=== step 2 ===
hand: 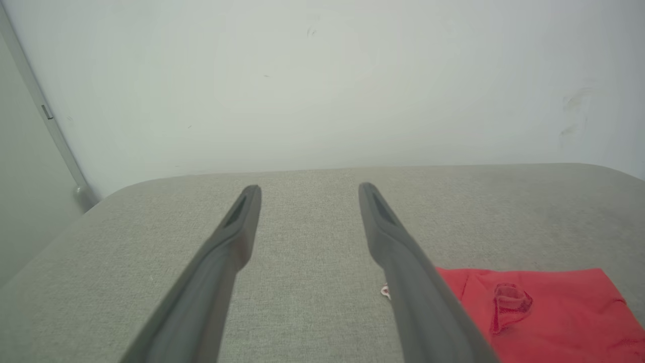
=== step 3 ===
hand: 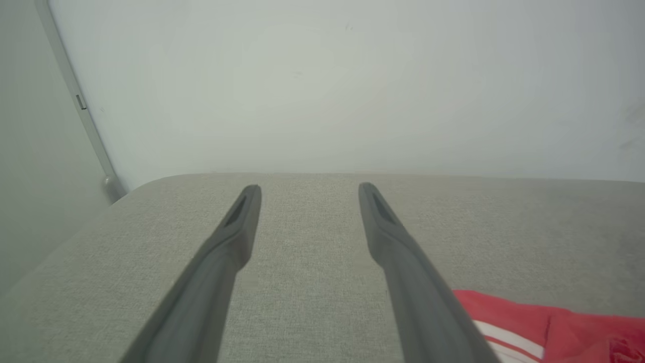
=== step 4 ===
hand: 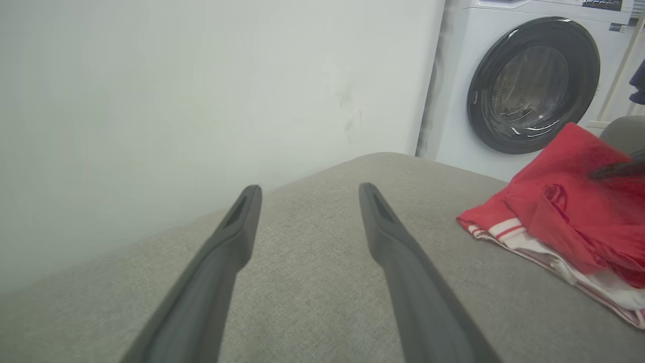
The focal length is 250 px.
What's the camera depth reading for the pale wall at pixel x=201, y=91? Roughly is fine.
439 mm

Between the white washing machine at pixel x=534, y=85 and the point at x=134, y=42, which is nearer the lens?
The point at x=134, y=42

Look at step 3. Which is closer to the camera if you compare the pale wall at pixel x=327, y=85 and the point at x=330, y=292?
The point at x=330, y=292

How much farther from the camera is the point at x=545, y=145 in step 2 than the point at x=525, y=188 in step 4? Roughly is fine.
401 mm

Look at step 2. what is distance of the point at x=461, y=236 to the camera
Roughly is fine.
313 mm

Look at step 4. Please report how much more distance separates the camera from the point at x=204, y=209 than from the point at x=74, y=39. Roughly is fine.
198 mm

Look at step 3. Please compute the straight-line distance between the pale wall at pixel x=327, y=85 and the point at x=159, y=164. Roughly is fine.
516 mm

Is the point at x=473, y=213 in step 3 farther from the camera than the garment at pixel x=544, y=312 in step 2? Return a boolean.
True

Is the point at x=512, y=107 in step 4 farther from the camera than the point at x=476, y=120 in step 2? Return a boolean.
True

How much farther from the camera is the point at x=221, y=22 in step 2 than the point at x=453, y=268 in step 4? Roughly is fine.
290 mm

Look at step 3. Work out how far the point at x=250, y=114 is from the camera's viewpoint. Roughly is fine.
610 mm

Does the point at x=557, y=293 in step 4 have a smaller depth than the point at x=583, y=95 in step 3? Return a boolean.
True

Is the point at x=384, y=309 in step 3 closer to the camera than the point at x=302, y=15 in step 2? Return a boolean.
True

